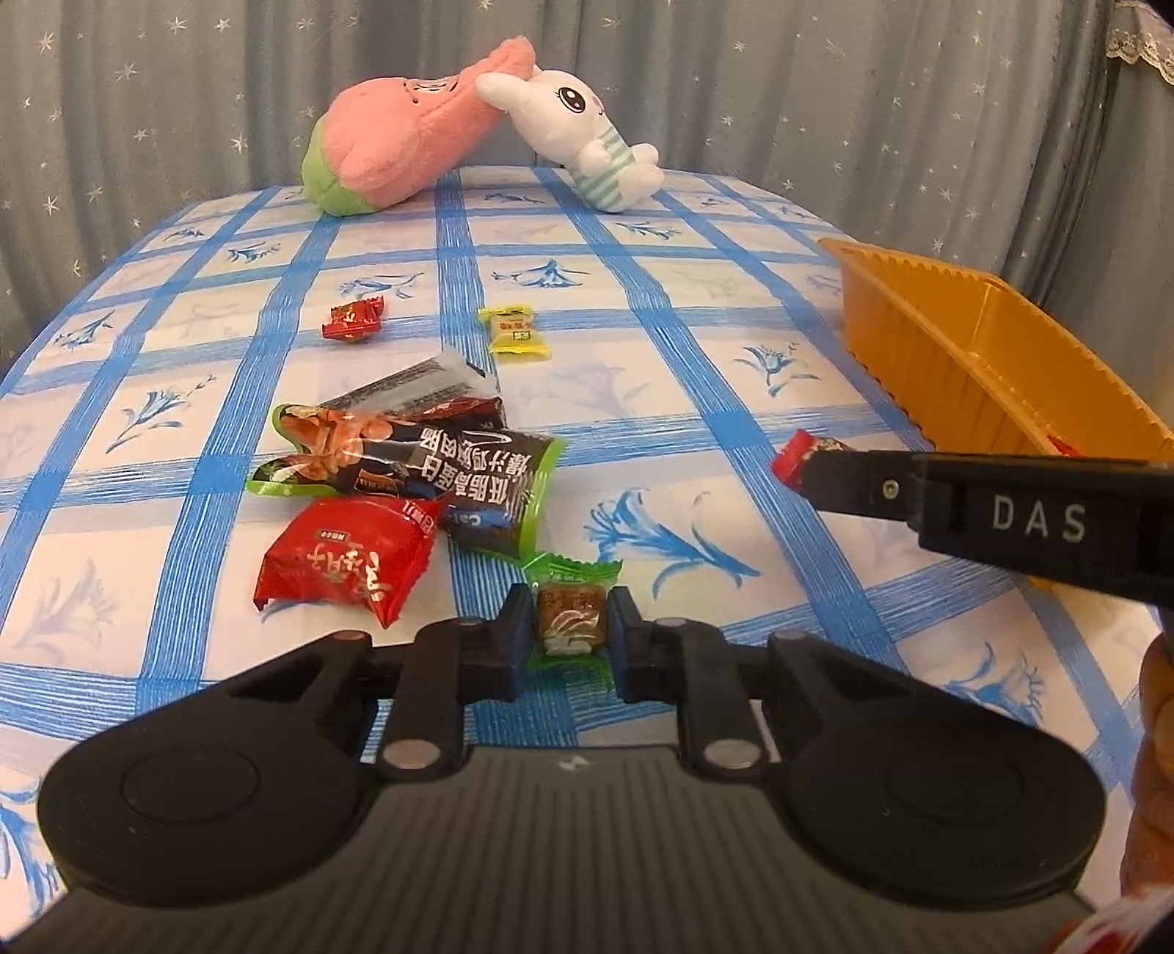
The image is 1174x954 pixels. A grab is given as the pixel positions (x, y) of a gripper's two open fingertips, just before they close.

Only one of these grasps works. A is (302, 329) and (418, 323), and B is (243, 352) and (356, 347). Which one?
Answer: A

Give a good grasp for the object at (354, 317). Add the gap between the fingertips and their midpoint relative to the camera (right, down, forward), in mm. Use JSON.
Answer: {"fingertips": [[356, 299], [361, 359]], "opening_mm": 74, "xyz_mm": [-121, -78, 286]}

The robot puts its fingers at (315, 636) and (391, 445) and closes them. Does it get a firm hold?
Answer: Yes

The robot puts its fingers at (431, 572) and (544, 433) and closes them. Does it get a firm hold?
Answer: No

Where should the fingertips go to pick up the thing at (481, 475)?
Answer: [[232, 520], [456, 575]]

